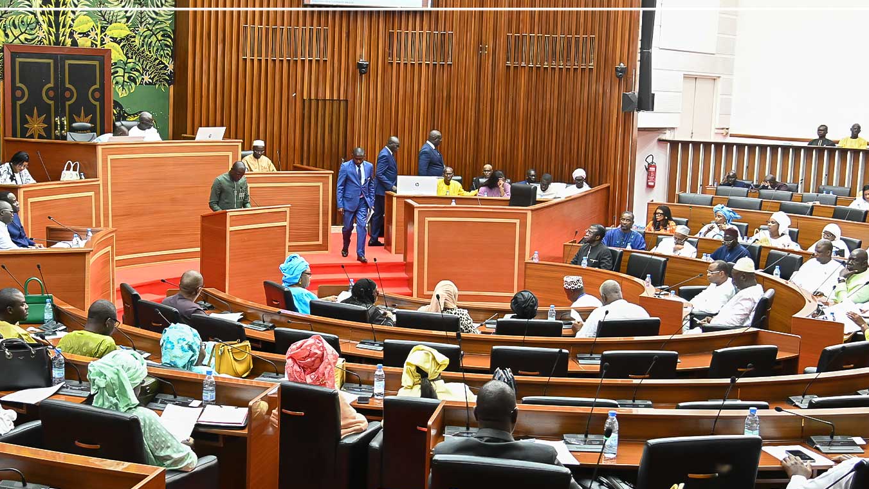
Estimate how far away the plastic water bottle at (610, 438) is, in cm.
441.0
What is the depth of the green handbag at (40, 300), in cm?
680.9
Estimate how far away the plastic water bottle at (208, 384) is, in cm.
475.2
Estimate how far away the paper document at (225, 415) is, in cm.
453.5
